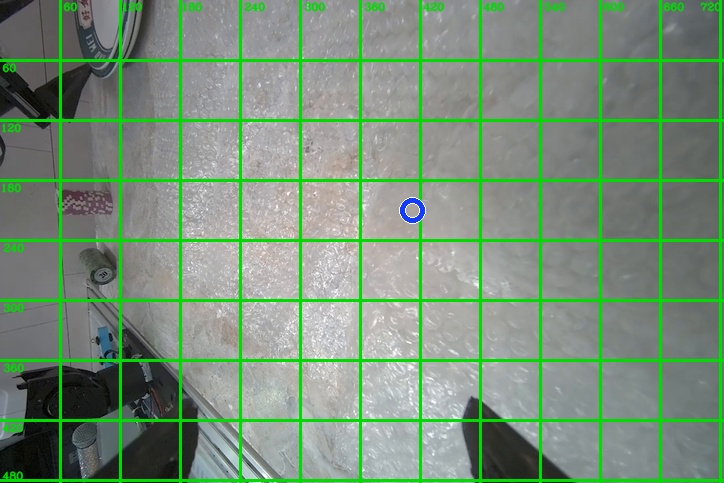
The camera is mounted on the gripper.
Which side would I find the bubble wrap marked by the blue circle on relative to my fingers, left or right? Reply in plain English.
Right, as far as I can tell.
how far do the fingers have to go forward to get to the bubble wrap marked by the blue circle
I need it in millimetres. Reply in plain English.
112 mm or so.
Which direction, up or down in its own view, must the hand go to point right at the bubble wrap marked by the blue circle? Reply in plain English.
It has to go up to point at the bubble wrap marked by the blue circle.
